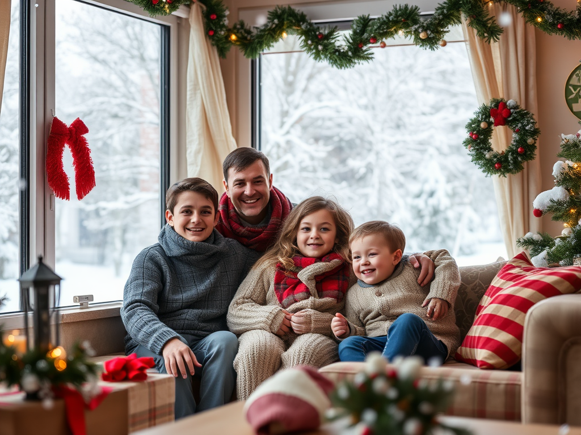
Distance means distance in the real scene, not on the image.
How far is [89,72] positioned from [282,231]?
48.6 inches

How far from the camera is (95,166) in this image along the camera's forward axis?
3004 mm

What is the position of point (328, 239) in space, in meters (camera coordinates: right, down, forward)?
(0.16, 0.09, 2.60)

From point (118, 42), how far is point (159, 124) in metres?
0.50

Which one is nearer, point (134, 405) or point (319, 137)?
point (134, 405)

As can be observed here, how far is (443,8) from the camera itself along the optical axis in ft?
10.2

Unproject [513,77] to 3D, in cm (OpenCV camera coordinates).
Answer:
(113, -71, 313)

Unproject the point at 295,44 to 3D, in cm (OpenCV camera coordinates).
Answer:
(3, -102, 360)

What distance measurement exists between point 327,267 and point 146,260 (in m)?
0.75

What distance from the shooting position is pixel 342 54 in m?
3.29

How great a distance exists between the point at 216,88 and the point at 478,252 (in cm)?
175

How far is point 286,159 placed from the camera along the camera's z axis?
3746 millimetres

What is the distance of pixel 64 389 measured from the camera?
60.4 inches

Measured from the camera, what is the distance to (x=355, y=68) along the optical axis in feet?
11.8

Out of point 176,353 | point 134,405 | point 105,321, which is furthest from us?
point 105,321

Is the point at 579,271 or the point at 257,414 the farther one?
the point at 579,271

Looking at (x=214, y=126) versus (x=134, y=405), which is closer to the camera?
(x=134, y=405)

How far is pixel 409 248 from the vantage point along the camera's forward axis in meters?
3.54

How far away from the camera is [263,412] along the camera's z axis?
4.27 ft

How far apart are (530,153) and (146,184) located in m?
1.99

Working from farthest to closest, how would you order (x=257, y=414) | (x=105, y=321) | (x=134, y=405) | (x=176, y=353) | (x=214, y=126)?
(x=214, y=126)
(x=105, y=321)
(x=176, y=353)
(x=134, y=405)
(x=257, y=414)

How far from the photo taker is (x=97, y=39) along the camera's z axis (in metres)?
3.01

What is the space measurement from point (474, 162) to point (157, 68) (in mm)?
1791
